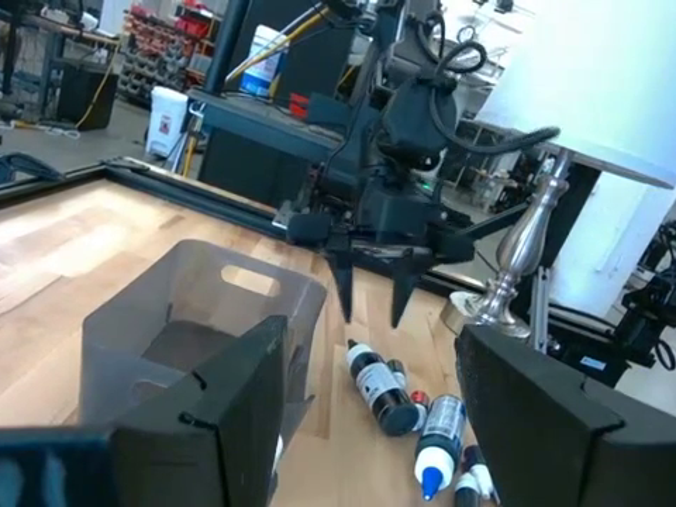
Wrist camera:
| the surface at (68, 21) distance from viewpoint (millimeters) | 3405 |
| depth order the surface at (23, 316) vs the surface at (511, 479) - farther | surface at (23, 316) |
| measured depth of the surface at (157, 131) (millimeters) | 3316 |
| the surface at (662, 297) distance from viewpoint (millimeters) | 714 |
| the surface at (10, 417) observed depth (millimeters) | 260 |
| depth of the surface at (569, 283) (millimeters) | 3264 |
